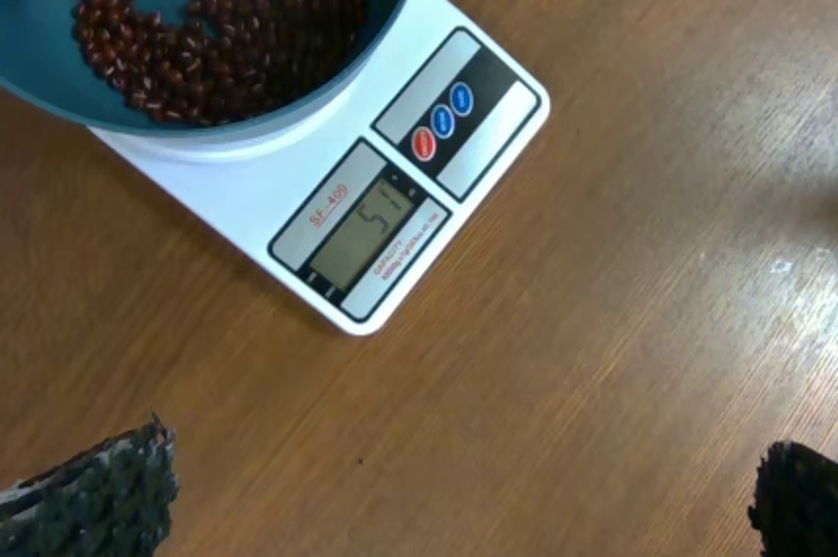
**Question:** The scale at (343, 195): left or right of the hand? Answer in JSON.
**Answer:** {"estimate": "left"}

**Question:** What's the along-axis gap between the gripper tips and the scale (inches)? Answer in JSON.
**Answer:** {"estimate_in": 7.8}

